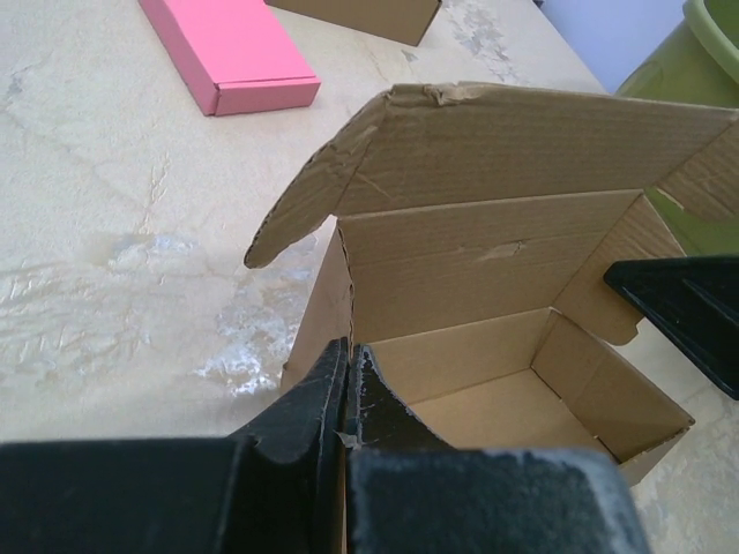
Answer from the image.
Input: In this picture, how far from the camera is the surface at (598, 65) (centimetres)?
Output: 68.3 centimetres.
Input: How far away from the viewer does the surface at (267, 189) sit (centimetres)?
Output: 29.8 centimetres.
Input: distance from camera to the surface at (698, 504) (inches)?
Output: 12.5 inches.
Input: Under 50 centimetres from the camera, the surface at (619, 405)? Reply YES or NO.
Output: YES.
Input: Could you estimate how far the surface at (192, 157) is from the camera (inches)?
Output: 11.3 inches.
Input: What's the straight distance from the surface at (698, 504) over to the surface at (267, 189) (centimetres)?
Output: 37.3 centimetres.
